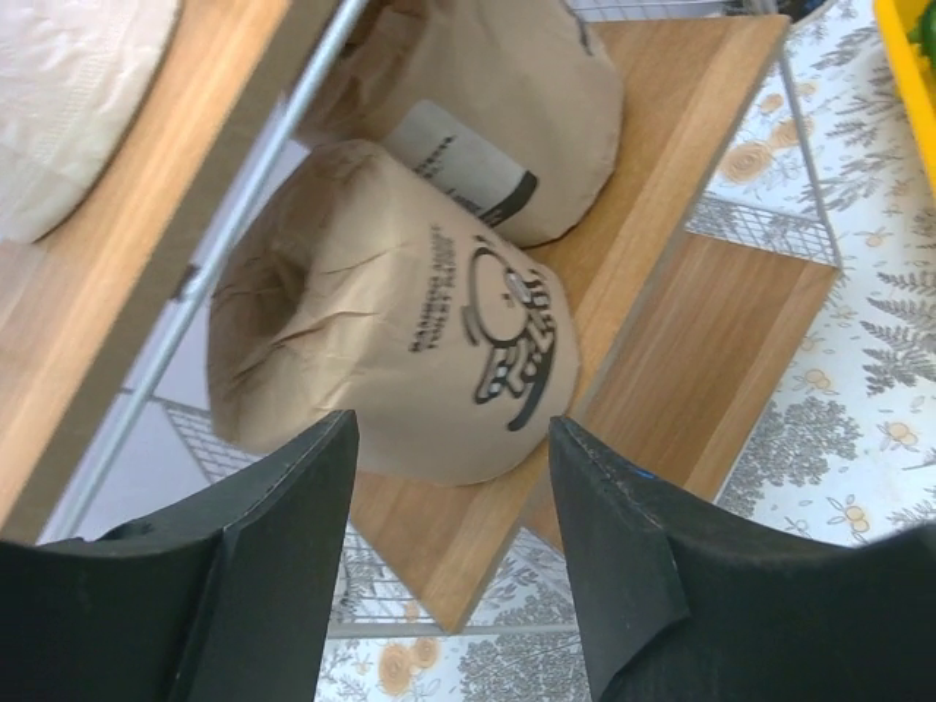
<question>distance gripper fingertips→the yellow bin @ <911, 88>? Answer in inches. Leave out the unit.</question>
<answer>16.5</answer>
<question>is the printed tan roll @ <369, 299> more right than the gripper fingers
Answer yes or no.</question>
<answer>no</answer>
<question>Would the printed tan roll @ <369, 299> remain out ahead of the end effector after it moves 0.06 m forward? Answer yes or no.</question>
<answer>no</answer>
